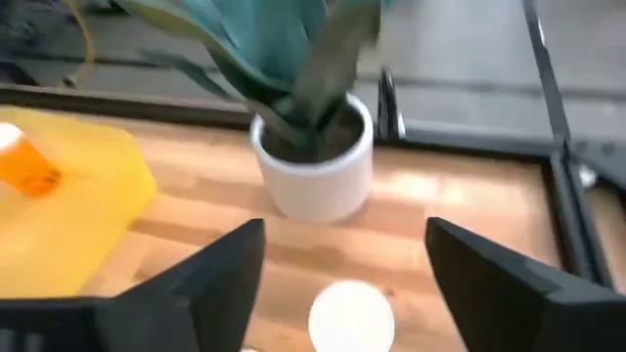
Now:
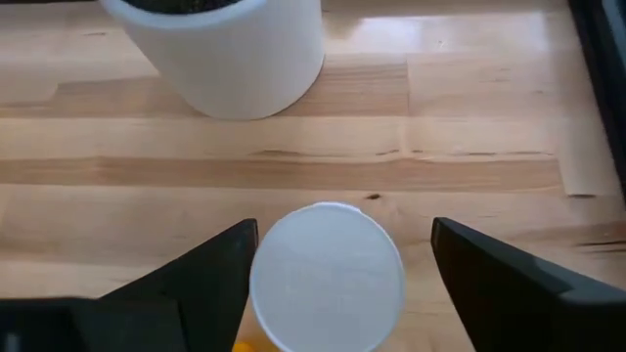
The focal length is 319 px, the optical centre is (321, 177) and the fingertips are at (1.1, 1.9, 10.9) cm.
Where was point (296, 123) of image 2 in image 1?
[344, 232]
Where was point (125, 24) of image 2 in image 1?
[263, 162]
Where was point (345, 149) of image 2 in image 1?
[375, 255]
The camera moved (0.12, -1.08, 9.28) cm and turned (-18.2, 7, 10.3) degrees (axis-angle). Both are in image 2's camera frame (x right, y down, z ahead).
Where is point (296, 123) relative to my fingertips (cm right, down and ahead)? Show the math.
Match in image 1: (344, 232)
Lens distortion: small
With the camera's turn undone = (344, 232) rotated by (18.2, -7, -10.3) degrees = (305, 129)
Disparity in x = 305 - 296 = 9 px, too small to triangulate
Depth ~ 18.4 cm
Right of the camera = (x - centre x) * depth / focal length = (296 - 321) * 18.4 / 319 = -1.4 cm
Down from the camera = (y - centre y) * depth / focal length = (123 - 177) * 18.4 / 319 = -3.1 cm
From the fingertips = (right, down, depth) - fingertips = (-1.4, -3.1, 18.4) - (1.1, 1.9, 10.9) = (-2.5, -5.0, 7.5) cm
Is that point where the fingertips would close? no
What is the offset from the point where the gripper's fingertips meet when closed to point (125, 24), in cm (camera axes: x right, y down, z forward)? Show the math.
Match in image 1: (263, 162)
Lens distortion: small
With the camera's turn undone = (263, 162) rotated by (18.2, -7, -10.3) degrees = (205, 69)
Disparity in x = 205 - 125 = 80 px
Pixels from centre = 205 - 321 = -116 px
Depth = (focal length * move right - pixels from centre * move ahead) / disparity = (319 * 0.12 - (-116) * 9.28) / 80 = (38.28 - (-1076.48)) / 80 = 1114.76 / 80 = 13.9 cm
Right of the camera = (x - centre x) * depth / focal length = (125 - 321) * 13.9 / 319 = -8.5 cm
Down from the camera = (y - centre y) * depth / focal length = (24 - 177) * 13.9 / 319 = -6.7 cm
From the fingertips = (right, down, depth) - fingertips = (-8.5, -6.7, 13.9) - (1.1, 1.9, 10.9) = (-9.6, -8.6, 3.0) cm
Is that point where the fingertips would close? no
